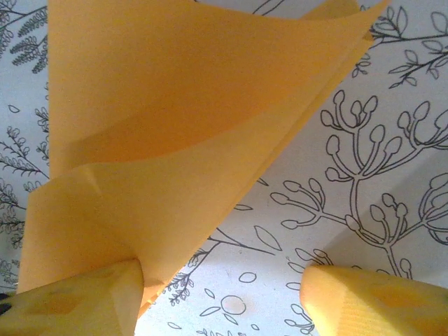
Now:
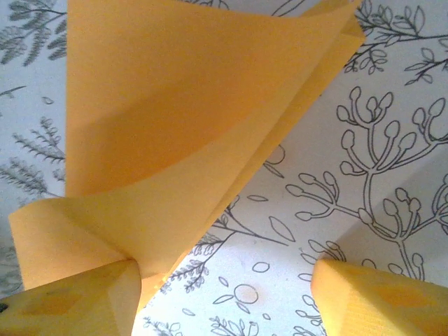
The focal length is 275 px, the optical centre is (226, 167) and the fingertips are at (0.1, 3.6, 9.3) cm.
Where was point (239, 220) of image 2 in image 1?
[223, 230]
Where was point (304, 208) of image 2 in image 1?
[290, 216]
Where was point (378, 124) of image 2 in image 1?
[363, 128]
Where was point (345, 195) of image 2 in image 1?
[331, 202]
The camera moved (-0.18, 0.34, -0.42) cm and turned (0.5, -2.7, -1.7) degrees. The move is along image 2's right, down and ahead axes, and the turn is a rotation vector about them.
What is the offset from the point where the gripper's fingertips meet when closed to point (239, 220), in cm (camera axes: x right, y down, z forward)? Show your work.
In image 1: (223, 230)
Lens distortion: small
Without the rotation = (223, 230) rotated by (-0.5, 2.7, 1.7) degrees = (234, 233)
Shift in y = 233 − 220 = 13 px
Pixels from centre = 233 − 167 = 66 px
Depth = (focal length × move down − pixels from centre × move ahead) / shift = (275 × 0.34 − 66 × (-0.42)) / 13 = (93.5 − (-27.72)) / 13 = 121.22 / 13 = 9.3 cm
Right of the camera = (x − centre x) × depth / focal length = (239 − 226) × 9.3 / 275 = 0.4 cm
Down from the camera = (y − centre y) × depth / focal length = (220 − 167) × 9.3 / 275 = 1.8 cm
Offset = (right, down, depth) − fingertips = (0.4, 1.8, 9.3) − (0.1, 3.6, 9.3) = (0.3, -1.8, 0.0) cm
Is that point where the fingertips would close? maybe
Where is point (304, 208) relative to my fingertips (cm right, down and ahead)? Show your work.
In image 1: (290, 216)
Lens distortion: small
Without the rotation = (290, 216) rotated by (-0.5, 2.7, 1.7) degrees = (302, 221)
Shift in y = 221 − 208 = 13 px
Pixels from centre = 221 − 167 = 54 px
Depth = (focal length × move down − pixels from centre × move ahead) / shift = (275 × 0.34 − 54 × (-0.42)) / 13 = (93.5 − (-22.68)) / 13 = 116.18 / 13 = 8.9 cm
Right of the camera = (x − centre x) × depth / focal length = (304 − 226) × 8.9 / 275 = 2.5 cm
Down from the camera = (y − centre y) × depth / focal length = (208 − 167) × 8.9 / 275 = 1.3 cm
Offset = (right, down, depth) − fingertips = (2.5, 1.3, 8.9) − (0.1, 3.6, 9.3) = (2.4, -2.3, -0.4) cm
Is that point where the fingertips would close? no
